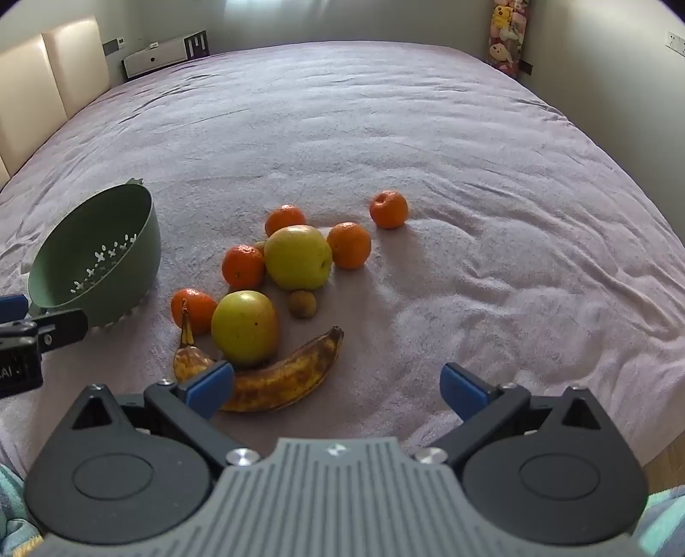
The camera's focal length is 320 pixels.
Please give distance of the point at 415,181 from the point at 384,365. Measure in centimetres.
approx 26.6 cm
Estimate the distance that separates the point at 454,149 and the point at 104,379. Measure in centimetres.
Approximately 58.4 cm.
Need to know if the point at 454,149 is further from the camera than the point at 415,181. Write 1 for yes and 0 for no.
1
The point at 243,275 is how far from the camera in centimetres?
Approximately 30.4 cm.
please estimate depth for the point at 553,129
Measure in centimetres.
Maybe 60.0 cm.
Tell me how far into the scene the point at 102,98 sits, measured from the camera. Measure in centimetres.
102.9 cm from the camera.
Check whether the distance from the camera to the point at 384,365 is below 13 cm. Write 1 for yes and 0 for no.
0
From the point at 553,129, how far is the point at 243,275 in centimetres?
About 80.3 cm, straight-line.
